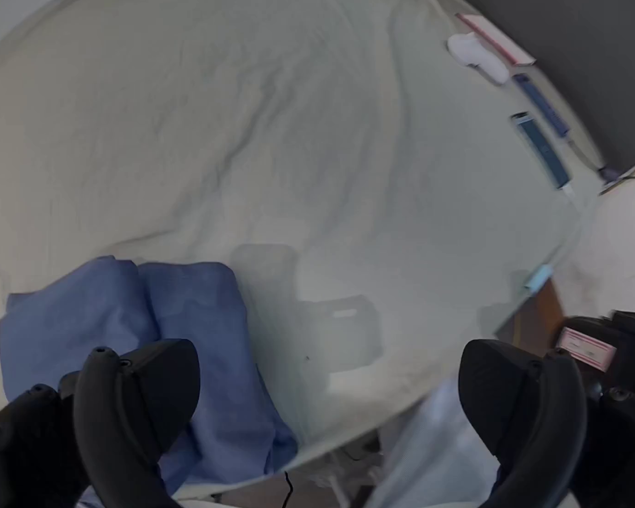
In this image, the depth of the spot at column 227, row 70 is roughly 259 millimeters.
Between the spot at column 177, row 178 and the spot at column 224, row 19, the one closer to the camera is the spot at column 177, row 178.
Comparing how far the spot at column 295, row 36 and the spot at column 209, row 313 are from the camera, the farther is the spot at column 295, row 36.
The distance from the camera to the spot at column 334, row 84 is 273 millimeters.
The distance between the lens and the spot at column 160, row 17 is 280 millimeters.
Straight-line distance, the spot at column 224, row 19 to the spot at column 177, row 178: 318 millimeters.
